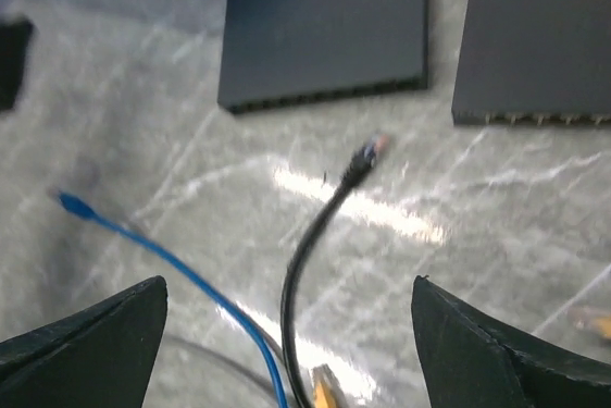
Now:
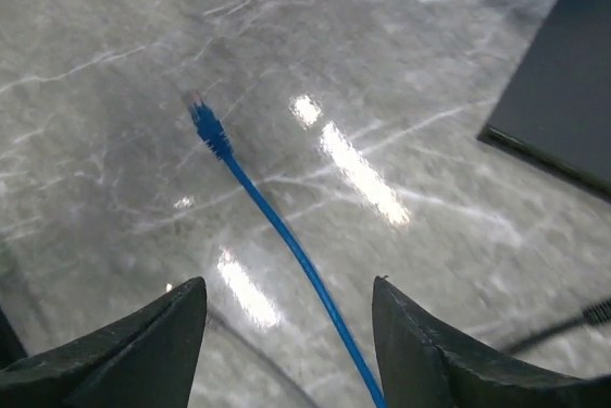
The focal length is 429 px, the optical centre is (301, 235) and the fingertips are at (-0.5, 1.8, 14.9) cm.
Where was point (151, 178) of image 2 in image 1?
[71, 260]
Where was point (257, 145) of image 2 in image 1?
[119, 202]
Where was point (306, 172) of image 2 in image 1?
[149, 200]
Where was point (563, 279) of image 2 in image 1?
[324, 168]
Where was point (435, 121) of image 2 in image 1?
[208, 122]
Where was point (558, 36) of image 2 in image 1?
[240, 31]
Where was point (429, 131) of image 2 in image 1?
[208, 129]
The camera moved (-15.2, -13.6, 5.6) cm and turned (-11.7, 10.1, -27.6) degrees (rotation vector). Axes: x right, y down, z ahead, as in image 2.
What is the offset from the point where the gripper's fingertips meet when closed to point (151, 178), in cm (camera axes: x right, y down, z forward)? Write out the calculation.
Same point in image 1: (71, 260)
Lens distortion: small
With the camera's turn undone = (71, 260) rotated by (11.7, -10.1, 27.6) degrees = (-6, 25)
Parallax in x = -6 - 151 = -157 px
Pixels from centre = -6 - 301 = -307 px
Depth = (focal length · move right - pixels from centre · move ahead) / parallax = (429 · (-15.2) - (-307) · 5.6) / (-157) = (-6520.8 - (-1719.2)) / (-157) = -4801.6 / (-157) = 30.6 cm
Right of the camera = (x - centre x) · depth / focal length = (151 - 301) · 30.6 / 429 = -10.7 cm
Down from the camera = (y - centre y) · depth / focal length = (178 - 235) · 30.6 / 429 = -4.1 cm
From the fingertips = (right, down, depth) - fingertips = (-10.7, -4.1, 30.6) - (-0.5, 1.8, 14.9) = (-10.2, -5.9, 15.7) cm
Between the fingers? no
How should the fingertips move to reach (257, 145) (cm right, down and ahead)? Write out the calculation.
Same point in image 1: (119, 202)
Lens distortion: small
With the camera's turn undone = (119, 202) rotated by (11.7, -10.1, 27.6) degrees = (75, -8)
Parallax in x = 75 - 257 = -182 px
Pixels from centre = 75 - 301 = -226 px
Depth = (focal length · move right - pixels from centre · move ahead) / parallax = (429 · (-15.2) - (-226) · 5.6) / (-182) = (-6520.8 - (-1265.6)) / (-182) = -5255.2 / (-182) = 28.9 cm
Right of the camera = (x - centre x) · depth / focal length = (257 - 301) · 28.9 / 429 = -3.0 cm
Down from the camera = (y - centre y) · depth / focal length = (145 - 235) · 28.9 / 429 = -6.1 cm
From the fingertips = (right, down, depth) - fingertips = (-3.0, -6.1, 28.9) - (-0.5, 1.8, 14.9) = (-2.5, -7.9, 14.0) cm
Between the fingers? no
